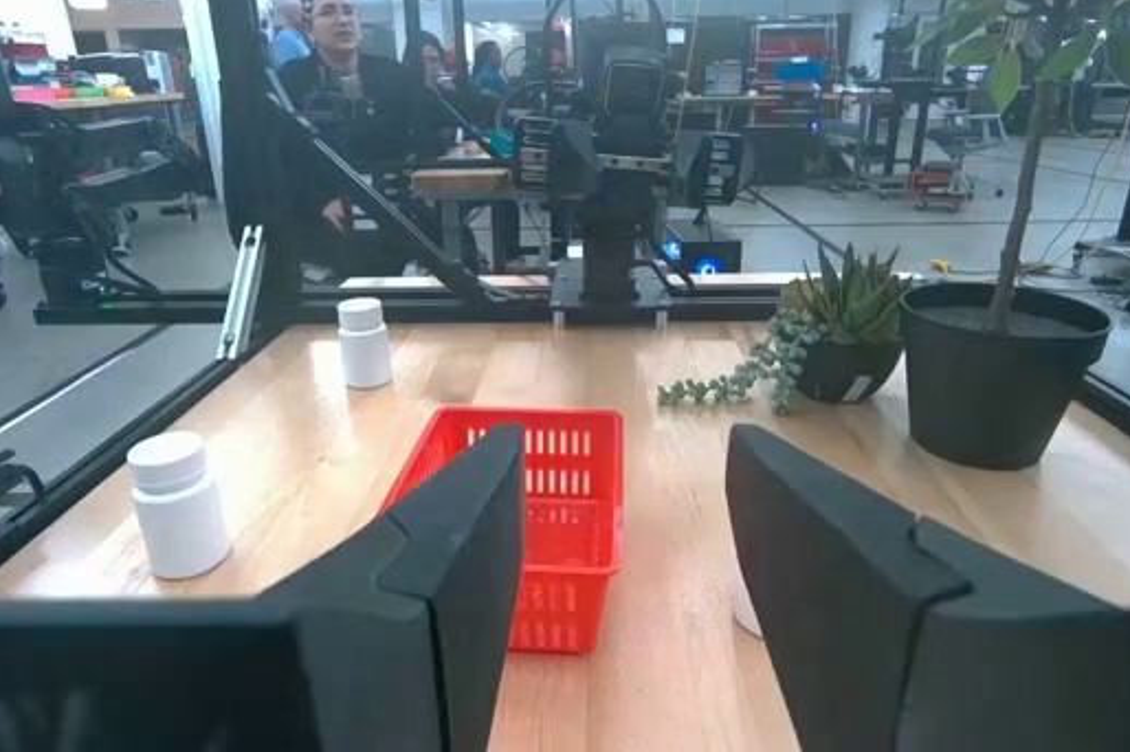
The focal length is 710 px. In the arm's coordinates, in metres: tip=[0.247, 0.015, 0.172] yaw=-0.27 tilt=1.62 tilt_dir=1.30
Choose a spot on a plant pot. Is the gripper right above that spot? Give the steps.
Plant pot: at (992, 381)
Where the gripper would land: below the image
Offset right in the image ≈ 0.252 m
Offset up in the image ≈ 0.308 m
Image right, in the arm's axes = (cos(yaw), sin(yaw)) = (cos(-0.27), sin(-0.27)) = (0.964, -0.267)
Image up, in the arm's axes = (-sin(yaw), cos(yaw)) = (0.267, 0.964)
Move = offset right × image right + offset up × image up = 0.252 × (0.964, -0.267) + 0.308 × (0.267, 0.964) = (0.325, 0.230) m
New position = tip + move = (0.247, 0.015) + (0.325, 0.230) = (0.572, 0.245) m
Length of the move = √(0.325² + 0.230²) = 0.398 m
Lined up (within 0.02 m)? 0.398 ≥ 0.02, so no
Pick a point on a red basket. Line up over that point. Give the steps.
Red basket: at (572, 436)
Where the gripper would land: below the image
Offset right in the image ≈ -0.005 m
Offset up in the image ≈ 0.267 m
Image right, in the arm's axes = (cos(yaw), sin(yaw)) = (cos(-0.27), sin(-0.27)) = (0.964, -0.267)
Image up, in the arm's axes = (-sin(yaw), cos(yaw)) = (0.267, 0.964)
Move = offset right × image right + offset up × image up = -0.005 × (0.964, -0.267) + 0.267 × (0.267, 0.964) = (0.066, 0.259) m
New position = tip + move = (0.247, 0.015) + (0.066, 0.259) = (0.313, 0.274) m
Length of the move = √(0.066² + 0.259²) = 0.267 m
Lined up to begin with (within 0.02 m)? 0.267 ≥ 0.02, so no
